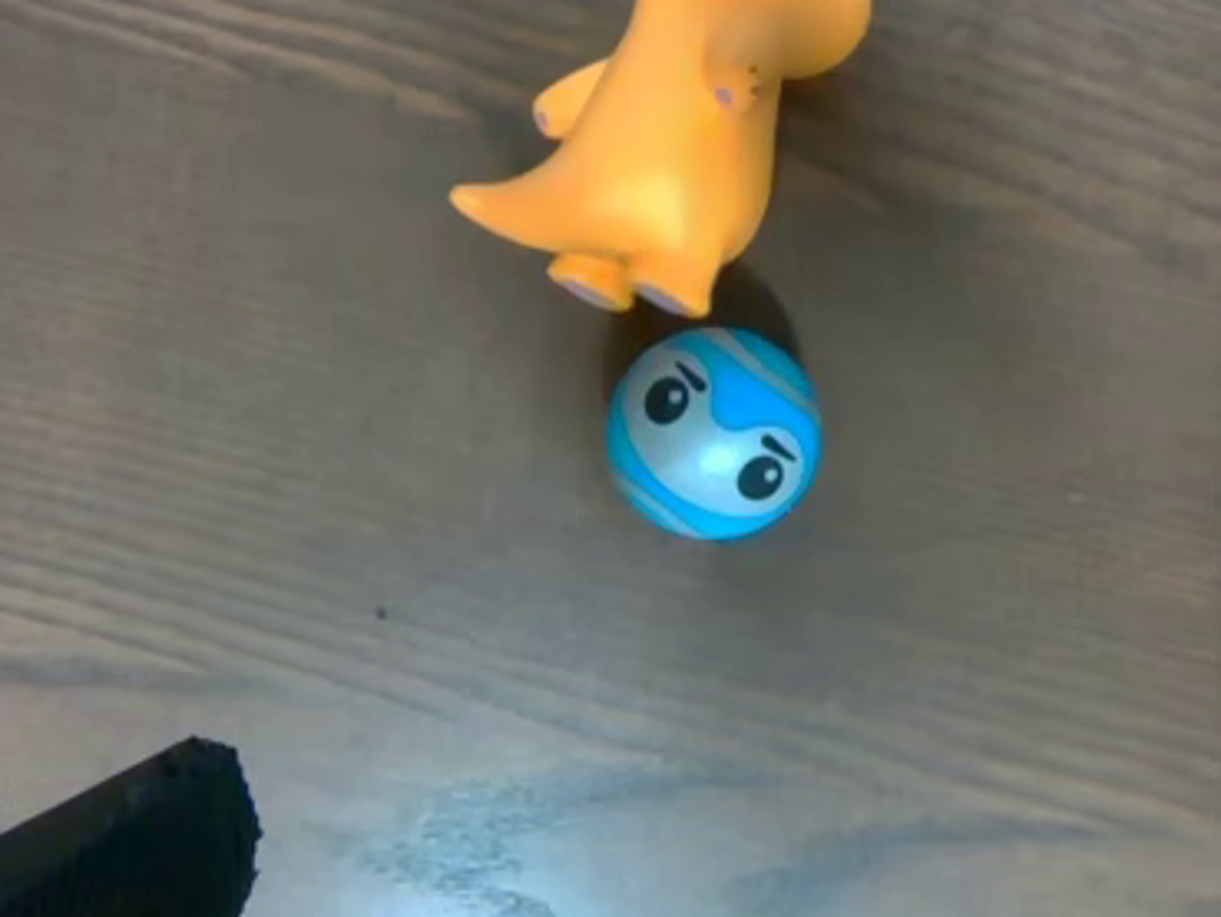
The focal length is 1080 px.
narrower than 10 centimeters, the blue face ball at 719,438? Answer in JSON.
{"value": true}
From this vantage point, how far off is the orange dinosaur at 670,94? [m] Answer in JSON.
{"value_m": 0.284}
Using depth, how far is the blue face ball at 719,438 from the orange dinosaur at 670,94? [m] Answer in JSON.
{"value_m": 0.093}
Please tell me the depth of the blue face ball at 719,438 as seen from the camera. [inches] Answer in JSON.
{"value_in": 10.7}
